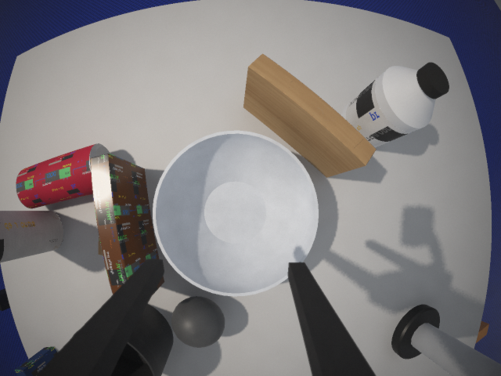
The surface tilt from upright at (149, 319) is 1 deg.
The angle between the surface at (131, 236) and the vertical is 0 deg.
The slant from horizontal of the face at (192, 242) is 46 deg.
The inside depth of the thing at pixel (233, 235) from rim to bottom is 0.053 metres.
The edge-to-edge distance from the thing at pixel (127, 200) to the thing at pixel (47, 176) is 0.018 metres.
